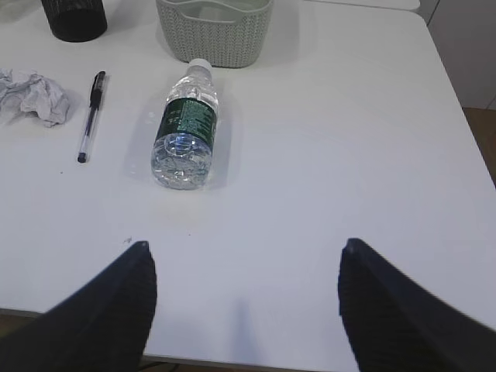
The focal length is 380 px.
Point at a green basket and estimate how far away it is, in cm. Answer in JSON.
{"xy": [214, 29], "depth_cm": 47.9}
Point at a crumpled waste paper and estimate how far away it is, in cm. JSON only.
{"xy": [32, 95], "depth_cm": 42.9}
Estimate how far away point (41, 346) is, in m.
0.066
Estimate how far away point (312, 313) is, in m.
0.330
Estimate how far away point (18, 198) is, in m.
0.383
